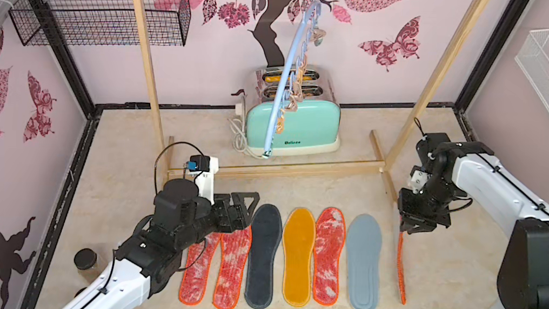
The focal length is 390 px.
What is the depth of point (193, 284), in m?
0.879
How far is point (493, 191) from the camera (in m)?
0.566
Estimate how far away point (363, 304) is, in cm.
84.5
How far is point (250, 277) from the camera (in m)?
0.888
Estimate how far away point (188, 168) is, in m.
0.705
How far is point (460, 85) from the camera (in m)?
1.220
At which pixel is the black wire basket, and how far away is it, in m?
(87, 22), 1.076 m
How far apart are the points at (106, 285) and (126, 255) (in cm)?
5.9
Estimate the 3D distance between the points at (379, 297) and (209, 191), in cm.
45.6
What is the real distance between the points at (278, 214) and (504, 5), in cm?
79.7
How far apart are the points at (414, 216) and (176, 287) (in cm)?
53.4
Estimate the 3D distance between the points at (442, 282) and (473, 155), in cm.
38.6
